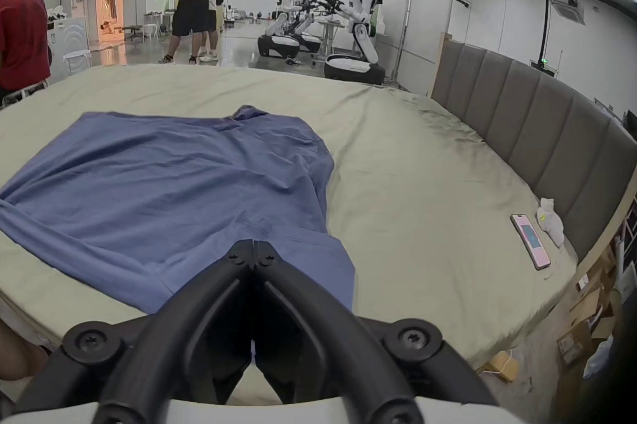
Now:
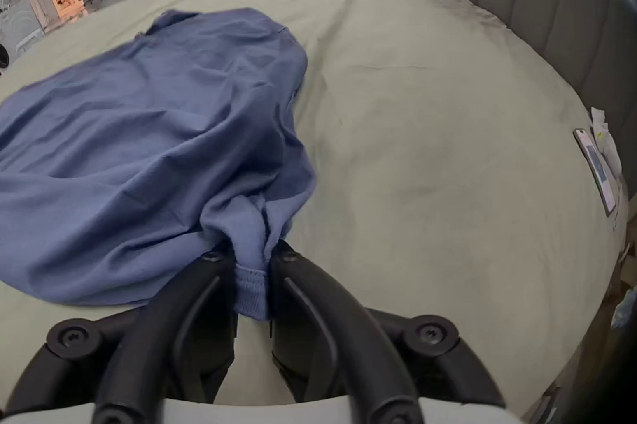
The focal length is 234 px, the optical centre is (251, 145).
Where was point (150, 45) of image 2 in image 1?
[239, 128]
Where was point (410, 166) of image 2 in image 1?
[375, 219]
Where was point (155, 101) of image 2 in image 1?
[255, 168]
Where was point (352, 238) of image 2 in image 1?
[347, 240]
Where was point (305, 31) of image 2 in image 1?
[332, 142]
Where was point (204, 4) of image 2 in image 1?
[262, 99]
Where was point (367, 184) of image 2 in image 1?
[355, 223]
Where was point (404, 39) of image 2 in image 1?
[390, 155]
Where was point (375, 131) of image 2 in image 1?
[361, 203]
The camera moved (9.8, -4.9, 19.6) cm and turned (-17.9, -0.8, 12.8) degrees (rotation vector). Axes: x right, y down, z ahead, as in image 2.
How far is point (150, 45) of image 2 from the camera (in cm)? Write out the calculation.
Match in image 1: (239, 128)
Lens distortion: too large to triangulate
Depth ~ 31.1 cm
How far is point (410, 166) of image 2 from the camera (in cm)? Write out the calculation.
Match in image 1: (375, 219)
Lens distortion: too large to triangulate
Depth ~ 14.4 cm
